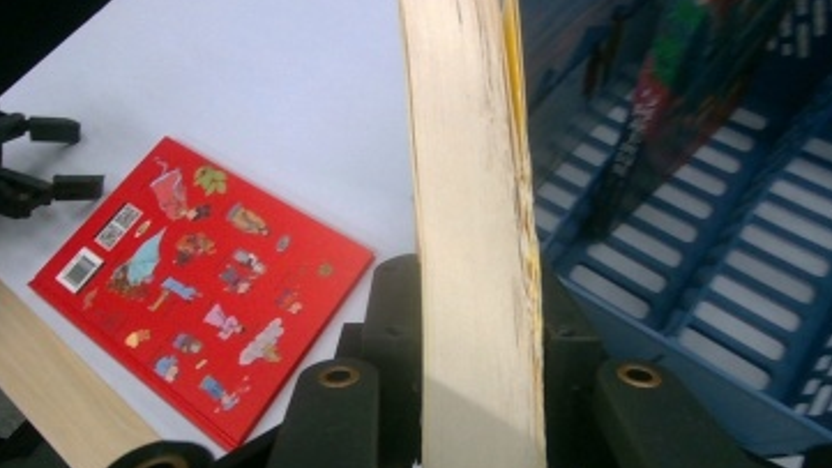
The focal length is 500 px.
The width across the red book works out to 0.172 m.
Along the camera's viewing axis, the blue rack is 0.345 m out.
